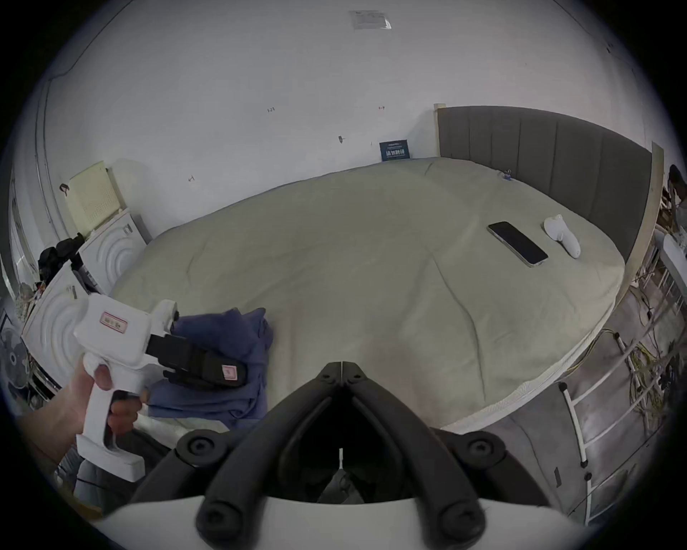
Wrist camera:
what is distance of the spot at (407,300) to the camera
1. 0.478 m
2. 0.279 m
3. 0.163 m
2
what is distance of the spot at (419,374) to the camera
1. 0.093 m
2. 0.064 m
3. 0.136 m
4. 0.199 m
4
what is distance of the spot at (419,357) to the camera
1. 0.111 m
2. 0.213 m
2
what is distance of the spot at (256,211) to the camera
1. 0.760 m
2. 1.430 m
1
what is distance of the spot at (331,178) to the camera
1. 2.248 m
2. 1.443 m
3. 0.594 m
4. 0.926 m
4
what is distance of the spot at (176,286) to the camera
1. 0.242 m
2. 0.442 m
2
